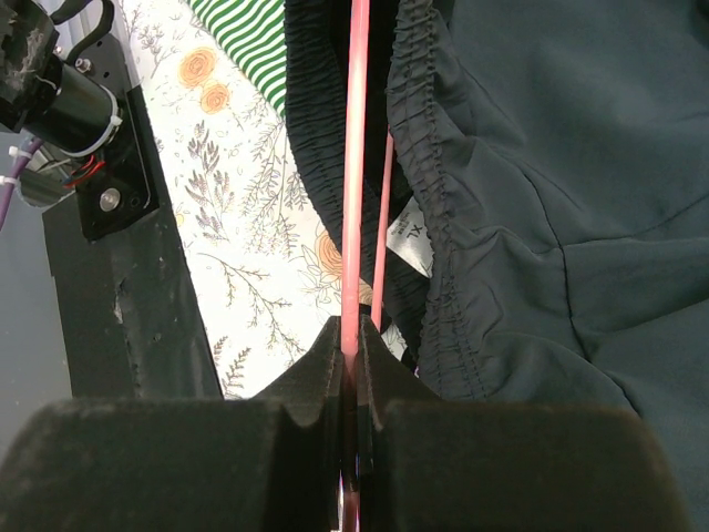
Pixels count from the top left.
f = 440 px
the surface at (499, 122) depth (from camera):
9.1 inches
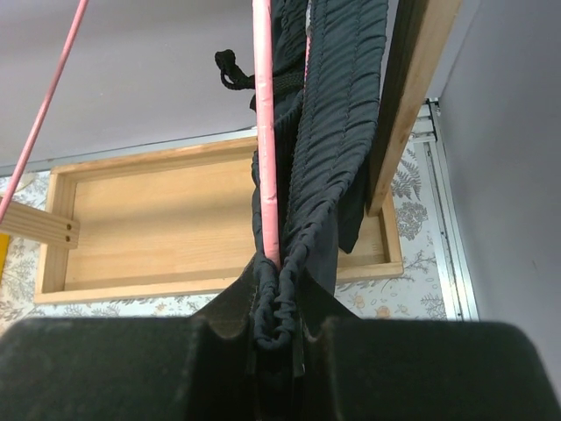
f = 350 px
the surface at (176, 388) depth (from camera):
1.2 inches
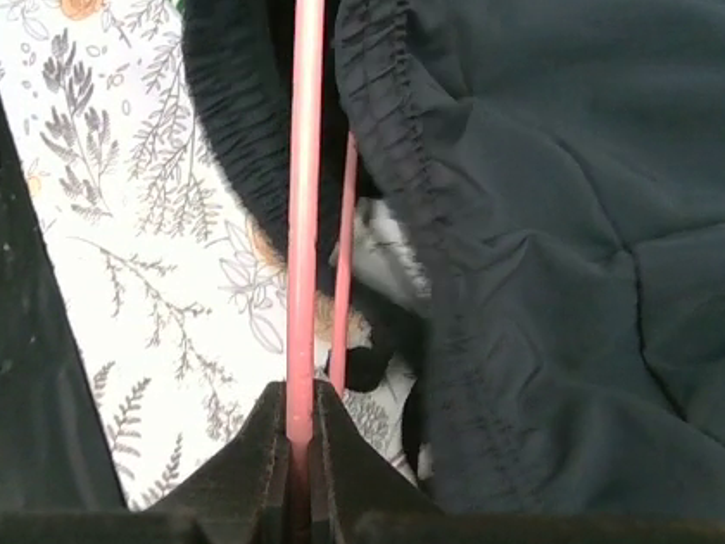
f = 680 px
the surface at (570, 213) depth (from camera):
9.0 inches
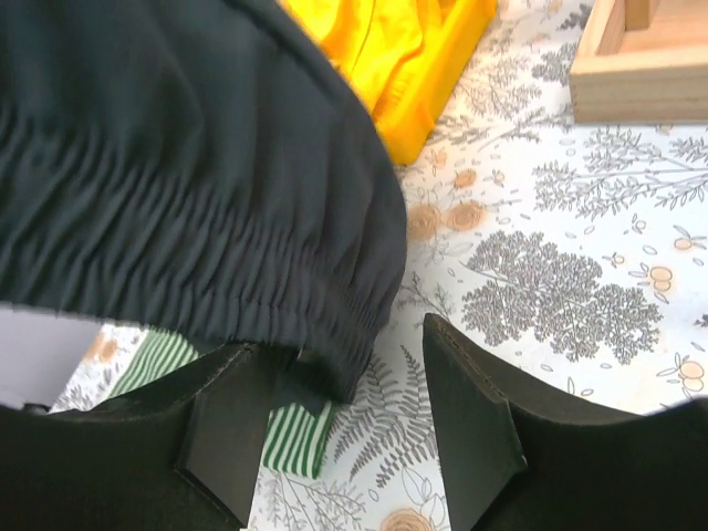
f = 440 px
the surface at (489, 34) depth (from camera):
17.4 inches
